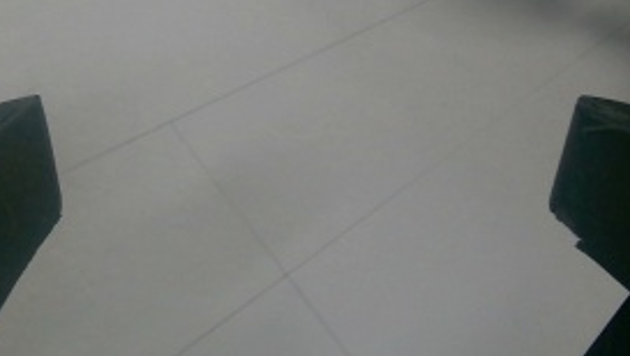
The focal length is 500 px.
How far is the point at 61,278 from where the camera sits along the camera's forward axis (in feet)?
0.623

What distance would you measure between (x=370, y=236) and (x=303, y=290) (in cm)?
4.4

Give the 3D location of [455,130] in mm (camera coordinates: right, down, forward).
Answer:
(79, -27, 291)

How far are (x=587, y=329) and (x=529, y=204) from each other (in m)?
0.066

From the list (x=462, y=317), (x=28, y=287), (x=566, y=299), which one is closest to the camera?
(x=28, y=287)

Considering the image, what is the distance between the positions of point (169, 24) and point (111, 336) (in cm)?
16.8

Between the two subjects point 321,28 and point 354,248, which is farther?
point 321,28

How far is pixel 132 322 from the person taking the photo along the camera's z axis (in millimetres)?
191

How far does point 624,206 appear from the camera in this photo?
0.078m

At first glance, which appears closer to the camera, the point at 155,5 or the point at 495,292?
the point at 495,292

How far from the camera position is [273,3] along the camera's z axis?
0.990 feet

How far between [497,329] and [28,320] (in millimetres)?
198

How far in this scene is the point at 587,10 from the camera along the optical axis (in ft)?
1.282

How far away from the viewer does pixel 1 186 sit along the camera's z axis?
6.8 cm

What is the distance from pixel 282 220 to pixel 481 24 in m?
0.212

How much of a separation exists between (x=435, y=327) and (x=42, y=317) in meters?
0.162

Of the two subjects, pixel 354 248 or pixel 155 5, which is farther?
pixel 155 5

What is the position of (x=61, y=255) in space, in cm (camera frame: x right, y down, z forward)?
(-10.2, 3.1, 19.4)

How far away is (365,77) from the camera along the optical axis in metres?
0.292

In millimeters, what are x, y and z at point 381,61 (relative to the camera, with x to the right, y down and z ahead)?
(39, -70, 303)

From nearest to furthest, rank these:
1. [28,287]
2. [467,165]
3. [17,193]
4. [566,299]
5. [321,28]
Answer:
[17,193]
[28,287]
[566,299]
[467,165]
[321,28]

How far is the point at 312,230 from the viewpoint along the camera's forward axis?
0.767 ft

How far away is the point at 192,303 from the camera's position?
0.201m
